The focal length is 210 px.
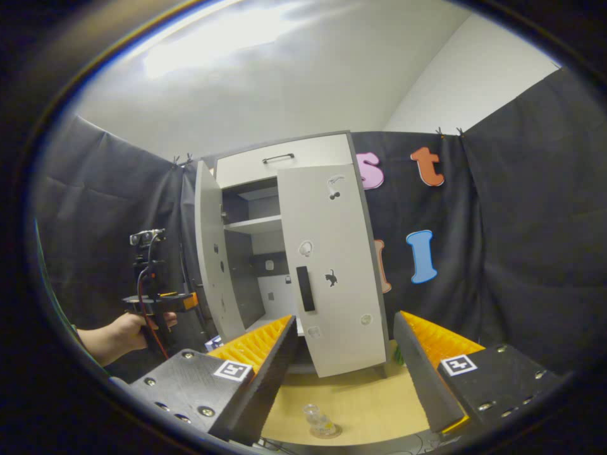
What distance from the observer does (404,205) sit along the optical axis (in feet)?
3.160

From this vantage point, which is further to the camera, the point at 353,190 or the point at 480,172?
the point at 480,172

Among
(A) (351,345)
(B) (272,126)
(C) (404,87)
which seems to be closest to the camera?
(A) (351,345)

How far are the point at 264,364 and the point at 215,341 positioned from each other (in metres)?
0.898

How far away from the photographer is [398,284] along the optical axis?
929 millimetres

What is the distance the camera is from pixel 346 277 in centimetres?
59.5

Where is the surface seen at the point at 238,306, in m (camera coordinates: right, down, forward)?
(-0.247, 0.319, 0.663)

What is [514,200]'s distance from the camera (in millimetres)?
608

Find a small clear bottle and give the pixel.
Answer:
[313,416]

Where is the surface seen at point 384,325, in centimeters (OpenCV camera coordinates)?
(25.6, 37.4, 56.7)

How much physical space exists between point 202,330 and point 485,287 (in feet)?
5.684

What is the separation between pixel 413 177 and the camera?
97.4 cm

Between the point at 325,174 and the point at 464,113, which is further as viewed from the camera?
the point at 464,113

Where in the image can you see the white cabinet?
[286, 158]

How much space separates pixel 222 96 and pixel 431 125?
6.867 feet

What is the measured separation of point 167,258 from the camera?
3.167 ft

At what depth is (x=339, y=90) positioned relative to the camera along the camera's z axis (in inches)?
68.35

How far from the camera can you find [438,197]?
94.5 cm

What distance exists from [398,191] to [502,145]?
74.0 cm
